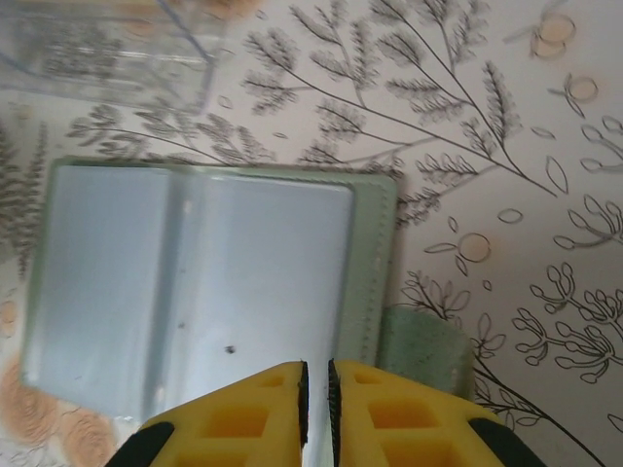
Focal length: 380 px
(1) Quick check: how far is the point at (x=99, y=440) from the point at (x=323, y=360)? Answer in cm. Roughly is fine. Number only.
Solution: 11
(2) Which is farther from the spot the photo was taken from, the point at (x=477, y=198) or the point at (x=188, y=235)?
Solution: point at (x=188, y=235)
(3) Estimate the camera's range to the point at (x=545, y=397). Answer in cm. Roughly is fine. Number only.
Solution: 11
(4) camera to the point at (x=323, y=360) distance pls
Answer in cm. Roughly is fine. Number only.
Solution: 12
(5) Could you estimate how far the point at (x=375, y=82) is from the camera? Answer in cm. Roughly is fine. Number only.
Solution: 13
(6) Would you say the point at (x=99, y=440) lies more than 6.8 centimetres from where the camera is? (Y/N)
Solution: Y
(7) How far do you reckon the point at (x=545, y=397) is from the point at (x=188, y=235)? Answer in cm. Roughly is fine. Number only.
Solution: 13
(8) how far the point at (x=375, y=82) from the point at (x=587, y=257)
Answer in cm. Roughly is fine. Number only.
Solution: 8
